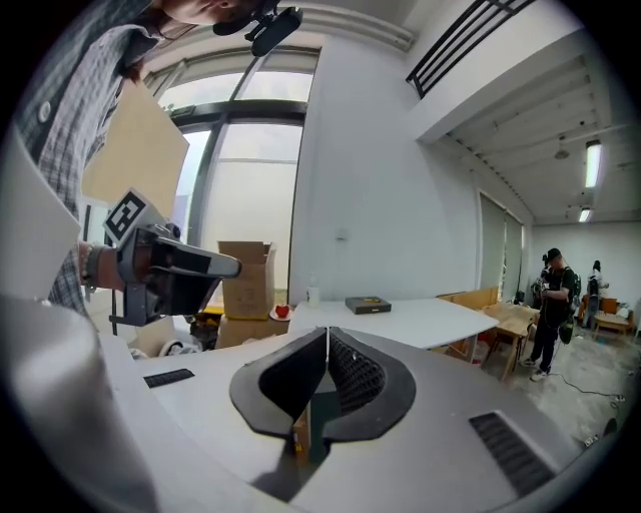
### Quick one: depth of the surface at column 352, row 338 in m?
0.10 metres

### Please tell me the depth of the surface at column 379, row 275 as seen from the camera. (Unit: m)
1.22 metres

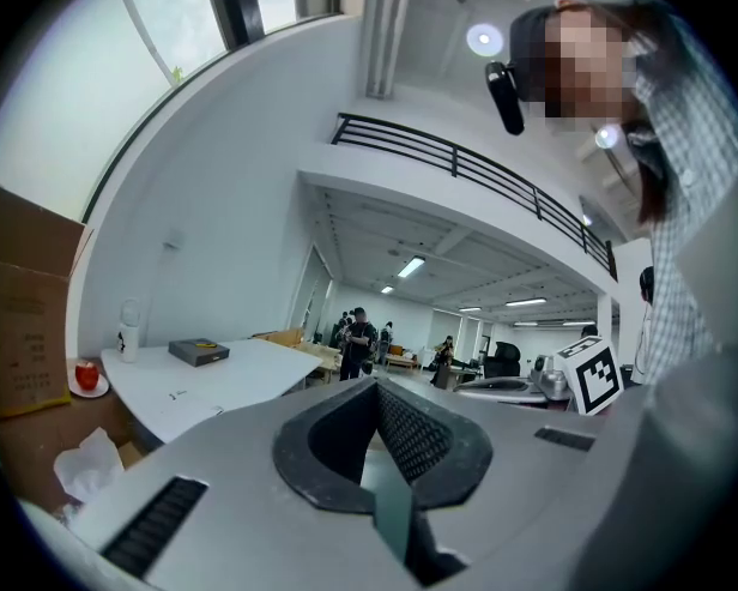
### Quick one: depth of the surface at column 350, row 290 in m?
5.52 metres

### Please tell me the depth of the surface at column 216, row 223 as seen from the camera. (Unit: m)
0.84 metres

